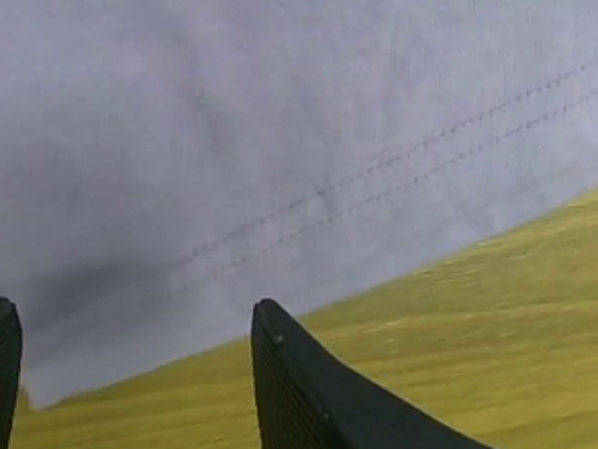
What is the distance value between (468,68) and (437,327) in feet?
0.207

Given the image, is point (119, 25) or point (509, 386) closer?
point (119, 25)

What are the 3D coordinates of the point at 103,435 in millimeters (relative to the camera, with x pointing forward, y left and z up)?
(187, 47, -51)

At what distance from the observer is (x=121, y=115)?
16.2 centimetres

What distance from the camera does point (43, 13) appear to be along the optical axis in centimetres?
15.0

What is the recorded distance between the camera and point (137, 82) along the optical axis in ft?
0.528

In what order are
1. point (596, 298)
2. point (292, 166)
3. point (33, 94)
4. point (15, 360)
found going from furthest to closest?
point (596, 298)
point (292, 166)
point (33, 94)
point (15, 360)

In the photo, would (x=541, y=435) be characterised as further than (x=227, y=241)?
Yes

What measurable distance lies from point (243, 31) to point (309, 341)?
2.83 inches

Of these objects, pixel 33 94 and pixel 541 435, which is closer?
pixel 33 94

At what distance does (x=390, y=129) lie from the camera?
182 mm

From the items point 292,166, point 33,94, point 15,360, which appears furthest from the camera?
point 292,166

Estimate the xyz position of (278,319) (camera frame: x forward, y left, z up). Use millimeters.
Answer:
(133, 4, -16)

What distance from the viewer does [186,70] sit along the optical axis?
16.3 cm

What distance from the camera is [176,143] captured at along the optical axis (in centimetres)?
16.8

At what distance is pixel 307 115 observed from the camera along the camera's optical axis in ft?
0.573

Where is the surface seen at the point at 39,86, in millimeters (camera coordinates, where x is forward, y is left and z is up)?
(155, 52, 28)

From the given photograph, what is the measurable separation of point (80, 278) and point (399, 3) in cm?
9.0

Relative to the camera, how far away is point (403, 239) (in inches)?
7.57

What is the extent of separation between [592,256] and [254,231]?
3.43 inches

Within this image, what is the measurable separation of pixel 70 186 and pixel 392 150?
0.235 feet

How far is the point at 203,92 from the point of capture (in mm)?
166

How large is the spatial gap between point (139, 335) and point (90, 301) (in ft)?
0.048
